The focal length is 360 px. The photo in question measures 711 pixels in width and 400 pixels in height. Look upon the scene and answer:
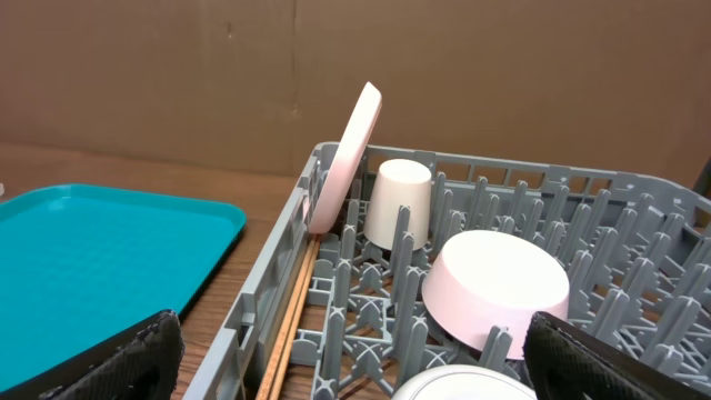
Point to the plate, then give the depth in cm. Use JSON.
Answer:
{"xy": [347, 156], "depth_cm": 32.8}

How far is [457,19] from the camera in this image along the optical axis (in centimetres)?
51.0

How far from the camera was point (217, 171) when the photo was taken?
63.5 centimetres

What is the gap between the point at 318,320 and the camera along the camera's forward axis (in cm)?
33.7

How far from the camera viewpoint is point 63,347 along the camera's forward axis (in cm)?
28.9

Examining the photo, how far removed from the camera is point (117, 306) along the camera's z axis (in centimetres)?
33.3

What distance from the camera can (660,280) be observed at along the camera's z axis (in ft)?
1.390

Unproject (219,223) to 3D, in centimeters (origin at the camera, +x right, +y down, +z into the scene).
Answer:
(-17.5, 3.4, 47.6)

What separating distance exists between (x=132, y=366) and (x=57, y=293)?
14.15 inches

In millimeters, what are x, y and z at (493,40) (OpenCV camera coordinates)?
(204, -228, 517)

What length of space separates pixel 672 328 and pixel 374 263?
0.291 meters

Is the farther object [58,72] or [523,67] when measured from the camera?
[58,72]

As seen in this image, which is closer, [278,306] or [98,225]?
[278,306]

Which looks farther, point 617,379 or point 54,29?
point 54,29

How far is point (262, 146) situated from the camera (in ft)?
2.043

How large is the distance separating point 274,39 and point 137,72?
0.244 metres

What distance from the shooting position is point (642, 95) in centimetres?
53.1

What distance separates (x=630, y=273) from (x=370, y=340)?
322 mm
